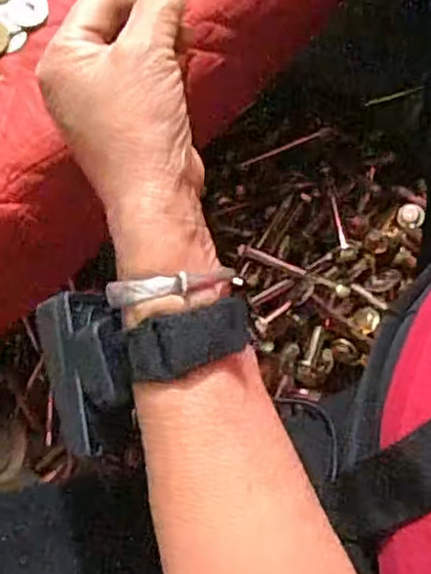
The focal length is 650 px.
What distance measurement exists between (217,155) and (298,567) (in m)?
0.45

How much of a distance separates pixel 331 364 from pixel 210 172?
0.21 meters

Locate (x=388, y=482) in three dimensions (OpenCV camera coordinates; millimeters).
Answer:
(77, 86, 306)

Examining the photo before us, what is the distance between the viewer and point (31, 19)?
384 millimetres

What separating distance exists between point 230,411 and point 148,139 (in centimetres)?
11.2

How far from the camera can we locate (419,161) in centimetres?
61.5

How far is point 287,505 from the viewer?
0.837ft

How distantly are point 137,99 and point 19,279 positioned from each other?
165 millimetres

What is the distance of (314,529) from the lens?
0.26 meters

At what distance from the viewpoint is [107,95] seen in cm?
25.8

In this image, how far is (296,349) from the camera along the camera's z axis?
0.59 metres

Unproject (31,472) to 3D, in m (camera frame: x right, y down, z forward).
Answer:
(-0.107, 0.106, 0.386)

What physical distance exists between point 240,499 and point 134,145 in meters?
0.14

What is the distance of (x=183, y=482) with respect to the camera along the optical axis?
0.826 feet

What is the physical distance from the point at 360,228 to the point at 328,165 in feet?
0.23

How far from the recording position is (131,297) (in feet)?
0.85

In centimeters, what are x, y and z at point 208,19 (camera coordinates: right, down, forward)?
(-0.5, -17.1, 39.8)

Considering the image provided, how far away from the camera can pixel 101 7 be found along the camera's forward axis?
283mm
